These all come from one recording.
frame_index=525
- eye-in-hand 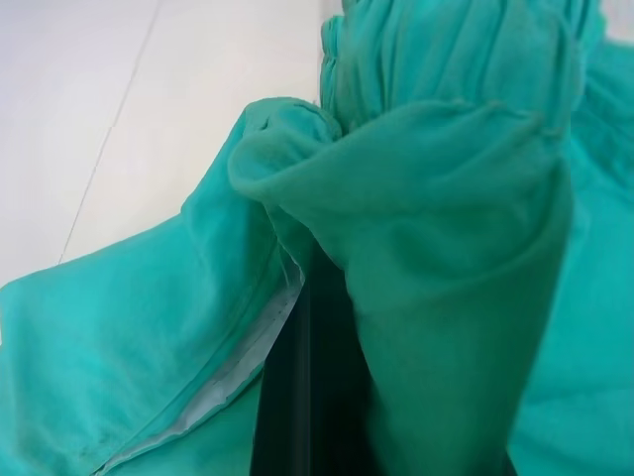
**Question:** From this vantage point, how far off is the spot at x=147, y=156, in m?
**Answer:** 0.257

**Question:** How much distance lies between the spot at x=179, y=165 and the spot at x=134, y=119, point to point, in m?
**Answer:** 0.065

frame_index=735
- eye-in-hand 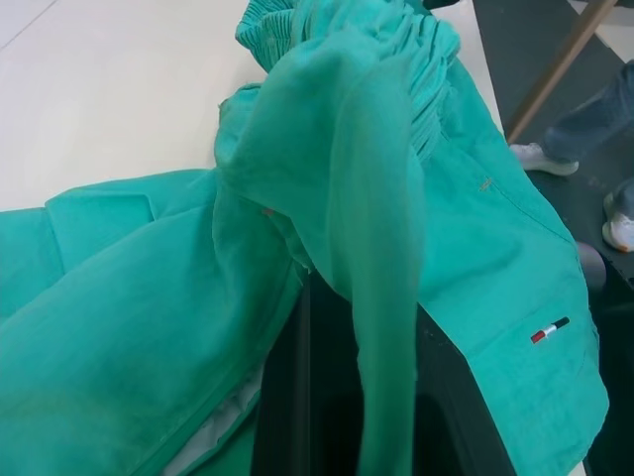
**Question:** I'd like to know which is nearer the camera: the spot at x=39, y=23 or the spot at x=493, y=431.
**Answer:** spot at x=493, y=431

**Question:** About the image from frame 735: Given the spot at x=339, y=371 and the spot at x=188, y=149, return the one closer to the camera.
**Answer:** spot at x=339, y=371

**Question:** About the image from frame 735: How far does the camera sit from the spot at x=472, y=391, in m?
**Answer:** 0.063

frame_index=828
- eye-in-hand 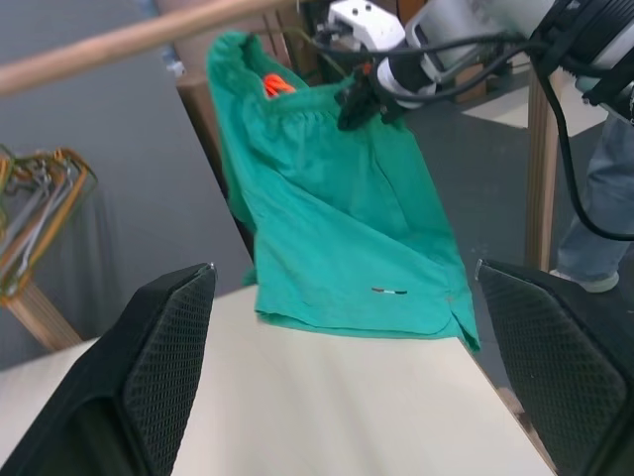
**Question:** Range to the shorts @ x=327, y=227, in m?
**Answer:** 0.469

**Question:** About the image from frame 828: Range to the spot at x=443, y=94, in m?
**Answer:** 0.318

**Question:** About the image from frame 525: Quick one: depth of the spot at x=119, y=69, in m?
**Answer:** 0.309

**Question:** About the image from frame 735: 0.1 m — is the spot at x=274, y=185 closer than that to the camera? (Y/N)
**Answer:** Y

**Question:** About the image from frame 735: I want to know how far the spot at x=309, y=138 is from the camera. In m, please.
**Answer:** 0.066

